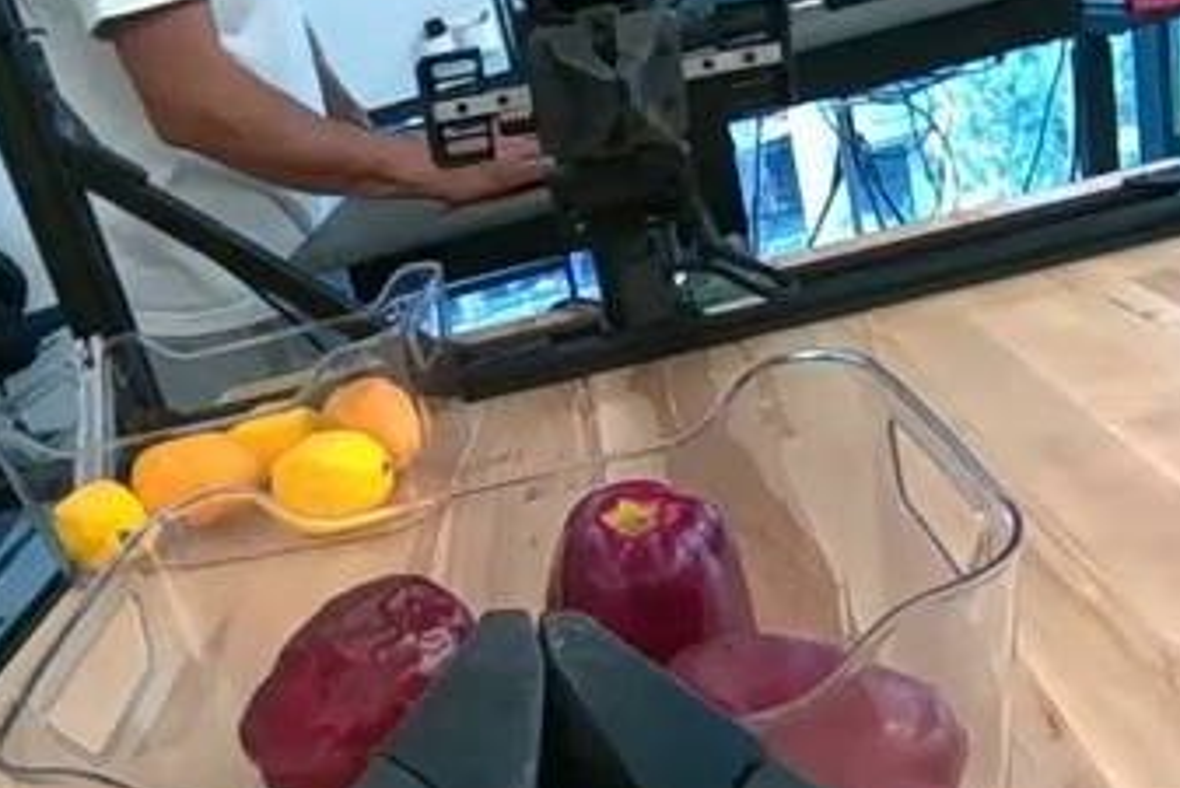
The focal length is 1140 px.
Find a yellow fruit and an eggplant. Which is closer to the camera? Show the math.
Yellow fruit: at (334, 474), depth ≈ 61.2 cm
Eggplant: at (646, 572), depth ≈ 33.8 cm
Comparison: 33.8 < 61.2
Closer to the camera: eggplant
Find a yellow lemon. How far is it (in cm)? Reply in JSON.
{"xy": [264, 432], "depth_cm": 67.2}
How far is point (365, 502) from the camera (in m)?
0.616
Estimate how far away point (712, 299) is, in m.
0.764
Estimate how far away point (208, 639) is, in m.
0.552
